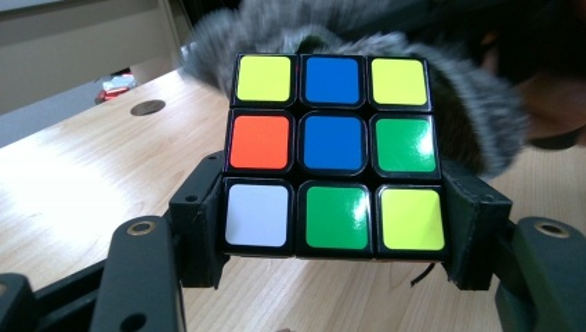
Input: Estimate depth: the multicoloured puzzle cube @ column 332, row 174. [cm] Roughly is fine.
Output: Approximately 9 cm.
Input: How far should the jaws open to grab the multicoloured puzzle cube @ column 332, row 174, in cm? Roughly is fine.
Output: Approximately 6 cm.
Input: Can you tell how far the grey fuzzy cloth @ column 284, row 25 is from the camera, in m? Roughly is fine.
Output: Approximately 0.13 m.
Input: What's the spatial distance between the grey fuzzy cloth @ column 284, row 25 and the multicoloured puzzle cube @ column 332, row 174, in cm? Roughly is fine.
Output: Approximately 8 cm.
